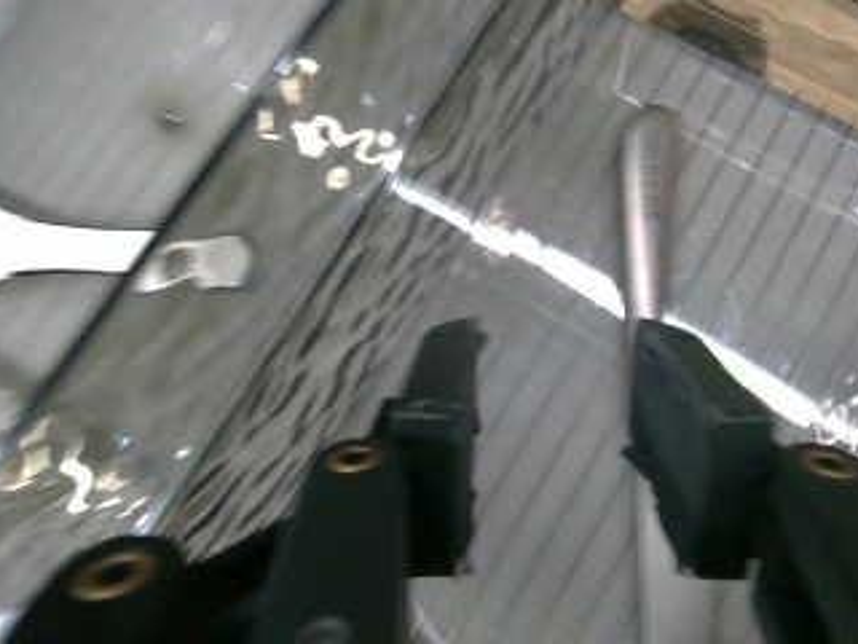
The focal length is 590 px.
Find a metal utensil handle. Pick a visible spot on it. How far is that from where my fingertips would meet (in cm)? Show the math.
Where the fingertips would meet: at (543, 356), depth ~ 11.2 cm
Metal utensil handle: at (650, 202), depth ~ 18.5 cm
Forward = object depth - fingertip depth = 18.5 - 11.2 = 7.3 cm
Right of the fingertips ~ 3.9 cm
Down from the fingertips ~ -4.4 cm
Total distance = sqrt(forward**2 + right**2 + down**2) = sqrt(7.3**2 + 3.9**2 + (-4.4)**2) = 9.4 cm
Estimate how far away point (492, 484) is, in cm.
17.3
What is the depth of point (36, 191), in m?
0.196
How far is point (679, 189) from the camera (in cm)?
18.6
